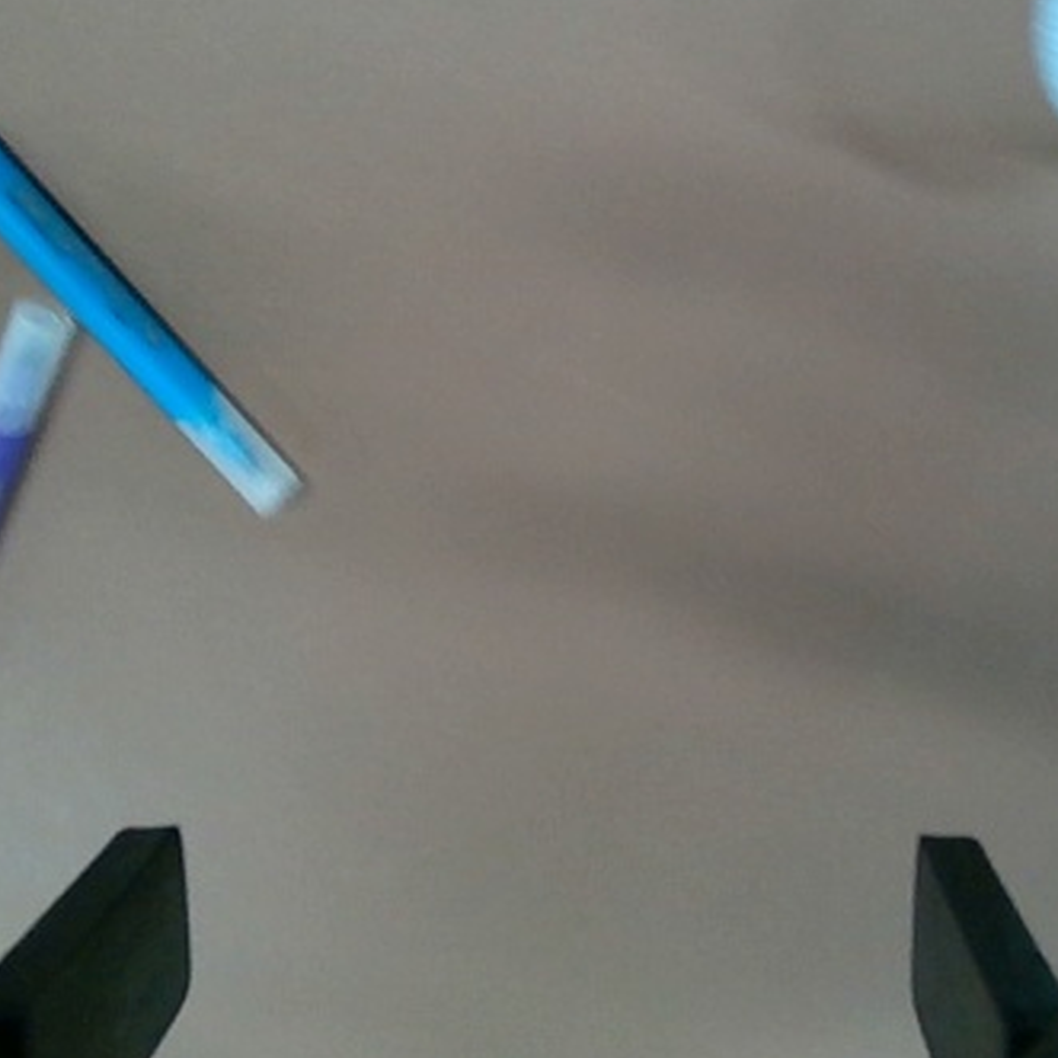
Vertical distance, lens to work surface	31.7 cm
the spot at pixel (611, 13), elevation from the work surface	0.0 cm
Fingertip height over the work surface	18.9 cm
